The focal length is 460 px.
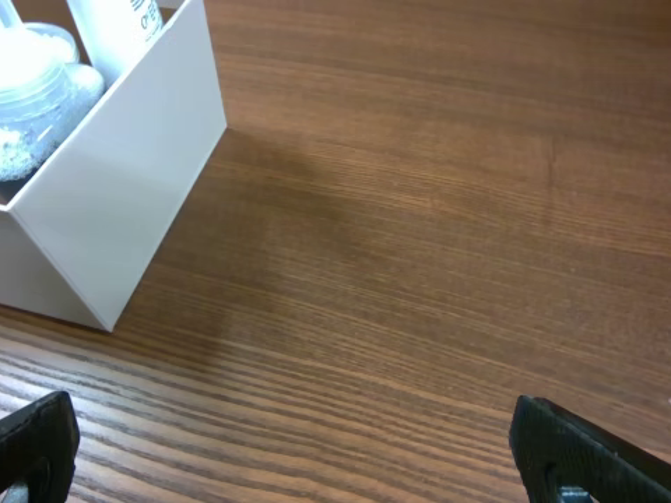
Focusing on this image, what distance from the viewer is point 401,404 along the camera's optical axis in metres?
0.23

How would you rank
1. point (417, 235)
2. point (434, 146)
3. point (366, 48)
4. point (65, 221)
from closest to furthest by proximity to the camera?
point (65, 221)
point (417, 235)
point (434, 146)
point (366, 48)

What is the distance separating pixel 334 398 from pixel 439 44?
34.8 centimetres

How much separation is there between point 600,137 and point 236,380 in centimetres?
31.7

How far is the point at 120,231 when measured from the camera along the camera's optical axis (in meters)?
0.23

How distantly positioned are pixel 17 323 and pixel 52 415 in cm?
20.4

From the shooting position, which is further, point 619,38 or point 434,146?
point 619,38

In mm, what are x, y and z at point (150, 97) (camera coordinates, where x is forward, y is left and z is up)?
(234, 99, 82)

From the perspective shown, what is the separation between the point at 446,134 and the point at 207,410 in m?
0.26

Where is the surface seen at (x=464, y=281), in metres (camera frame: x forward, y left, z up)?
(0.271, -0.075, -0.018)

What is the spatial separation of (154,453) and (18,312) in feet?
0.39

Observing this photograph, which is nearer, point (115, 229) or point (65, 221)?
point (65, 221)

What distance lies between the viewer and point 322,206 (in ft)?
0.99

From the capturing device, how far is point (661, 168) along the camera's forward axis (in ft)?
1.09

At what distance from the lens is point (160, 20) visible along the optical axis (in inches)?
9.68

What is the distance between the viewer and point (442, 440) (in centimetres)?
21.7

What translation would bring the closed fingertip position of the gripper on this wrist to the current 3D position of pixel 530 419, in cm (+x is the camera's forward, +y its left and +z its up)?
(-0.3, -4.5, 0.1)

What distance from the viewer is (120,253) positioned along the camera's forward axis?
0.23m

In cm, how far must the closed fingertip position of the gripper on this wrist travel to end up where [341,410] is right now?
13.6

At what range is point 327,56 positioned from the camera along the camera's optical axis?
1.349 ft

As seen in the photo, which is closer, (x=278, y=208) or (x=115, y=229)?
(x=115, y=229)

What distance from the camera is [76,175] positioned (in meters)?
0.19

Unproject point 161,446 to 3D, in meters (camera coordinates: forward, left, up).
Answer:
(0.209, 0.082, -0.092)

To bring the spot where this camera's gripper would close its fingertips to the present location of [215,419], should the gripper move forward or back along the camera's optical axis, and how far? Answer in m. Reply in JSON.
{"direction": "forward", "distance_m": 0.122}

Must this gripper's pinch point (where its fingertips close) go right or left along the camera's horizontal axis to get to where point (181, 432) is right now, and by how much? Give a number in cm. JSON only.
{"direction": "left", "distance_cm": 6.8}

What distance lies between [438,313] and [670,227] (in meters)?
0.17

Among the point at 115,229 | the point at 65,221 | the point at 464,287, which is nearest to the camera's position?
the point at 65,221
